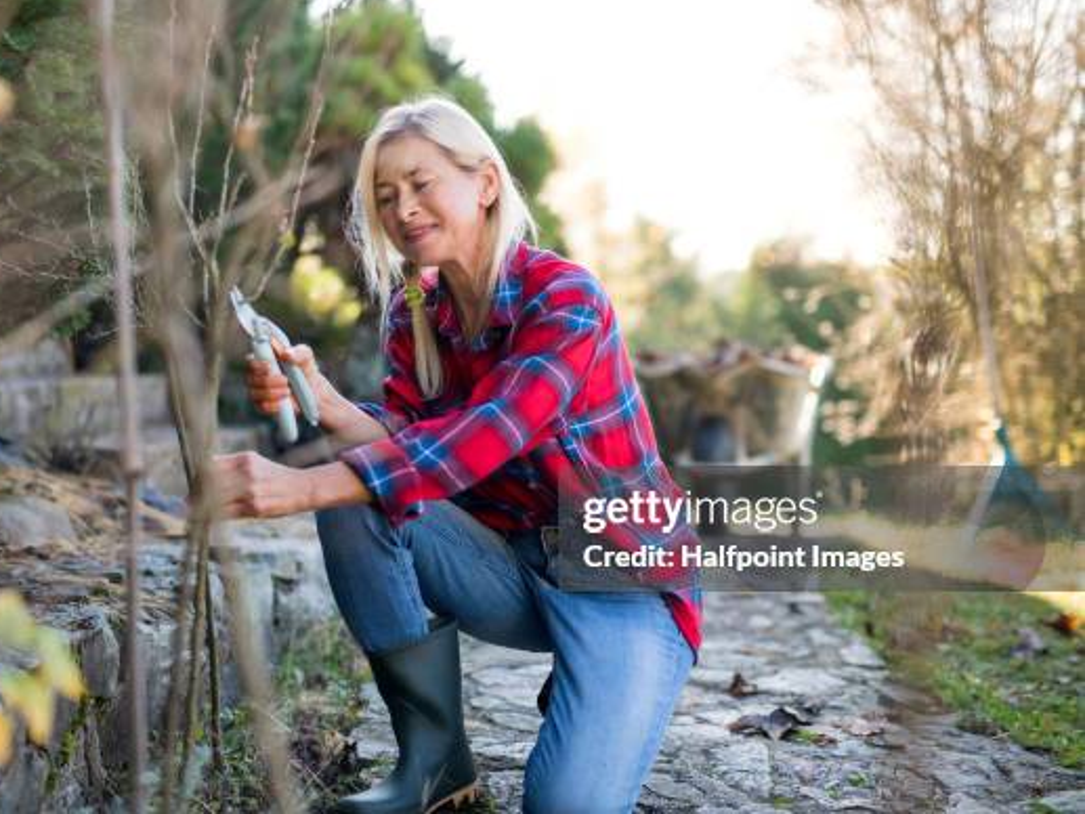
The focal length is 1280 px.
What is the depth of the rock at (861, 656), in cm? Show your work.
Edge pixels: (838, 652), (883, 661)
Physical size ≈ 14.3 cm
Size in pixels = √((883 - 838)² + (661 - 652)²) = 46 px
Depth = focal length × physical size / size in pixels = 1280 × 14.3 / 46 = 397.9 cm
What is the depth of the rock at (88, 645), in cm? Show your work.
Edge pixels: (65, 607), (113, 696)
Physical size ≈ 17.8 cm
Size in pixels = √((113 - 65)² + (696 - 607)²) = 101 px
Depth = focal length × physical size / size in pixels = 1280 × 17.8 / 101 = 225.6 cm
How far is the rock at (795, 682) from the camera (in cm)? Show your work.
Edge pixels: (757, 678), (847, 685)
Physical size ≈ 25.6 cm
Size in pixels = √((847 - 757)² + (685 - 678)²) = 90 px
Depth = focal length × physical size / size in pixels = 1280 × 25.6 / 90 = 364.1 cm
